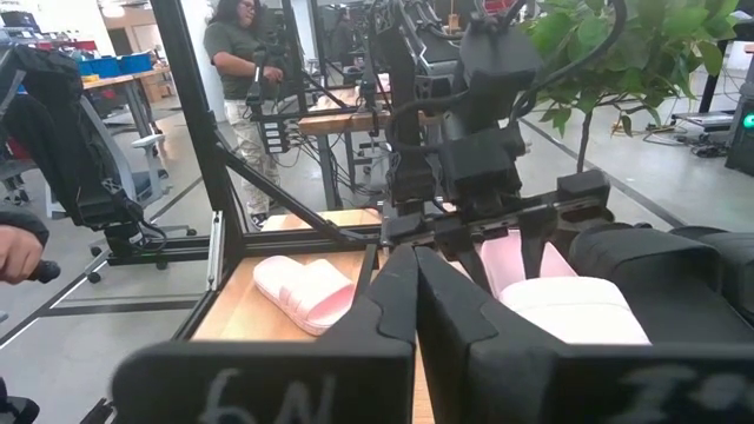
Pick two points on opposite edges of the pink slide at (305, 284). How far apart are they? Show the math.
Physical size ≈ 10.3 cm
Edge pixels: (282, 310), (326, 262)
Size in the image = sqrt((326 - 282)^2 + (310 - 262)^2) = 65 px
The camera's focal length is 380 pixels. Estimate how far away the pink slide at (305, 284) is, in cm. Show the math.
Distance from the camera = focal length * physical size / size in the image = 380 * 10.3 / 65 = 60.2 cm
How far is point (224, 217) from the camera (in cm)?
74.0
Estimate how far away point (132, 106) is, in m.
4.348
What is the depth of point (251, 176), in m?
0.702
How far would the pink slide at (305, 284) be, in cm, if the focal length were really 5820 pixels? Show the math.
Distance from the camera = focal length * physical size / size in the image = 5820 * 10.3 / 65 = 922.2 cm
